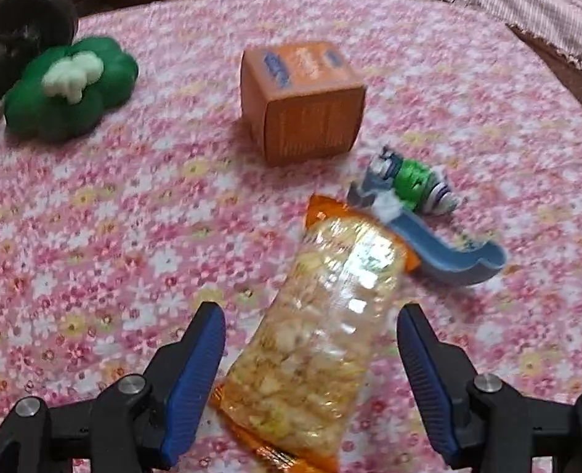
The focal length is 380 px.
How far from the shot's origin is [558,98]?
241 millimetres

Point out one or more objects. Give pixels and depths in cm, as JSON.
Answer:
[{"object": "green plush", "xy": [71, 96], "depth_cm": 17.1}, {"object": "orange snack bag", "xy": [321, 330], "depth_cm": 12.4}, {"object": "pink floral tablecloth", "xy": [74, 238], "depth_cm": 15.9}, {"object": "orange box", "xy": [302, 102], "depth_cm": 15.5}]

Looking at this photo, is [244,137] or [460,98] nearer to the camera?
[244,137]

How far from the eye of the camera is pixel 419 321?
10.3 cm

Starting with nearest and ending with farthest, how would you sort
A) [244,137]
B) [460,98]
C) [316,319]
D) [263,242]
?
[316,319] → [263,242] → [244,137] → [460,98]

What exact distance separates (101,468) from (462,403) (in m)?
0.073

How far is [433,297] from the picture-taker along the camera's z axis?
0.151 meters

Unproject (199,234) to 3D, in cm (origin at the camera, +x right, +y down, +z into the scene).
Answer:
(-4.0, 0.0, 16.3)

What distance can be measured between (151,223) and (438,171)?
14.7cm

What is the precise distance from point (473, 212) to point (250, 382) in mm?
135

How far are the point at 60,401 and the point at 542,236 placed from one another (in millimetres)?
242

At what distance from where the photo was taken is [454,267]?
5.80 inches

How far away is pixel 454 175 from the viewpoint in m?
0.188

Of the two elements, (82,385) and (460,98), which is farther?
(460,98)

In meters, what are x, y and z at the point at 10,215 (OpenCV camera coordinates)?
(-0.151, -0.008, 0.162)

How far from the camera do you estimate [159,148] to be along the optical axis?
0.187 m

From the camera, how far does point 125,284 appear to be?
148mm

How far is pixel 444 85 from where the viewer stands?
0.233 meters
